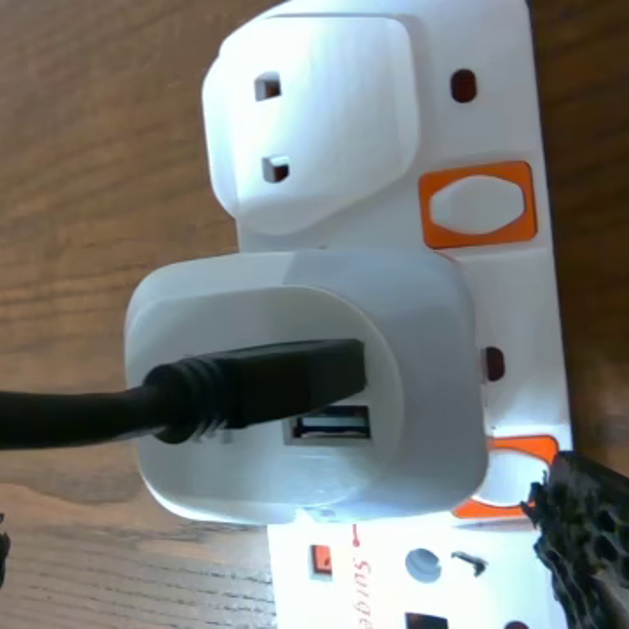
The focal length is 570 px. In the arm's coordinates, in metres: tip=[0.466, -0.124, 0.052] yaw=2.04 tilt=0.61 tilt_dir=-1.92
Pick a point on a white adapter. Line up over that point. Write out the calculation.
White adapter: at (369, 460)
Spot straight below the gripper: (251, 515)
Offset right in the image ≈ 0.021 m
Offset up in the image ≈ 0.012 m
Image right, in the arm's axes = (cos(yaw), sin(yaw)) = (cos(2.04), sin(2.04)) = (-0.452, 0.892)
Image up, in the arm's axes = (-sin(yaw), cos(yaw)) = (-0.892, -0.452)
Move = offset right × image right + offset up × image up = 0.021 × (-0.452, 0.892) + 0.012 × (-0.892, -0.452) = (-0.020, 0.013) m
New position = tip + move = (0.466, -0.124) + (-0.020, 0.013) = (0.446, -0.111) m
Length of the move = √((-0.020)² + 0.013²) = 0.024 m
Lined up before the move (within 0.02 m)? 0.024 ≥ 0.02, so no
